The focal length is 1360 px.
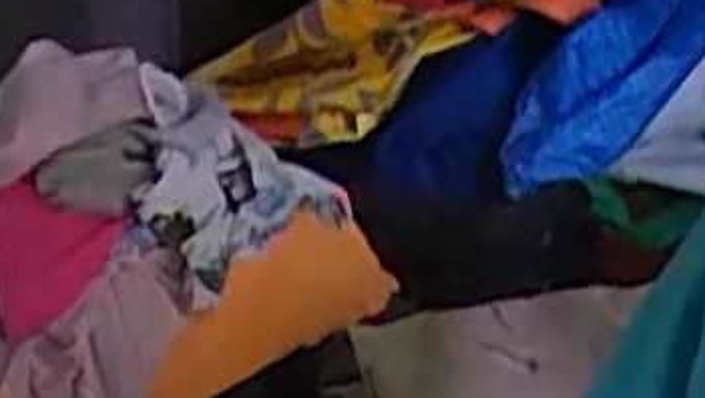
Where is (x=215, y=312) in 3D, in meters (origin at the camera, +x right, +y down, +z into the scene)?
(-0.092, 0.077, 0.913)

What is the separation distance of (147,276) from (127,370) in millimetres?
64

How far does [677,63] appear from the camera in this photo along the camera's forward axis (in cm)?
111.9

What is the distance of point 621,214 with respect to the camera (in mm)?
1209

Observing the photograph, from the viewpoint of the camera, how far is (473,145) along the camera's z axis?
1.084 m

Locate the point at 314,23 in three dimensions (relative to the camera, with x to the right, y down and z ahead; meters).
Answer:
(-0.031, -0.141, 1.099)

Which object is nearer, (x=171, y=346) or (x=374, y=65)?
(x=171, y=346)

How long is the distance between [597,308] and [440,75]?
32.6 centimetres

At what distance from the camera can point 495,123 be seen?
109.7 centimetres

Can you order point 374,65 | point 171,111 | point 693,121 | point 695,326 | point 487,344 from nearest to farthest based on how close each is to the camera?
1. point 695,326
2. point 487,344
3. point 171,111
4. point 374,65
5. point 693,121

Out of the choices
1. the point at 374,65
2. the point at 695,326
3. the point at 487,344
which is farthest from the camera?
the point at 374,65

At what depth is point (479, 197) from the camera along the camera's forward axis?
1.085 m

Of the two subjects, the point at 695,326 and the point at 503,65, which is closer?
the point at 695,326

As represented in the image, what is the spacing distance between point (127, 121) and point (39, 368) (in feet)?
0.579

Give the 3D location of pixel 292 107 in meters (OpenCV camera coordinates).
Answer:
(-0.050, -0.076, 1.134)

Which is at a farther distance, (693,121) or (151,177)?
(693,121)

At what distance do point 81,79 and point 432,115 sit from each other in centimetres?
29.1

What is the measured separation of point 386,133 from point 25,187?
319mm

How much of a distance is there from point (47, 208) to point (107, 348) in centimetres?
10.5

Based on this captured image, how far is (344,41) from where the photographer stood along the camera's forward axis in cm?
111.6

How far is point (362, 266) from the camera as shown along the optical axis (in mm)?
1079

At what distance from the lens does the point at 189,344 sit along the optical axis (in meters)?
0.903

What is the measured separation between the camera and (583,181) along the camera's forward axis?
1.178 meters
